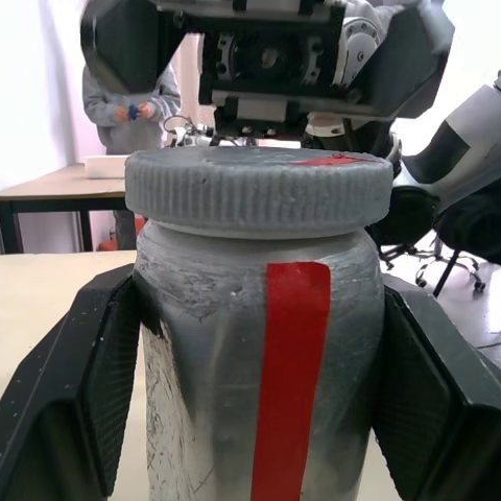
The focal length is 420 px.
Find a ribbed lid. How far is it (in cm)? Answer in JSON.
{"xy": [263, 193], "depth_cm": 6.4}
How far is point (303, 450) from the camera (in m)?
0.075
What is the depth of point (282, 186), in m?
0.063
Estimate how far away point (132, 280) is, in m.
0.088
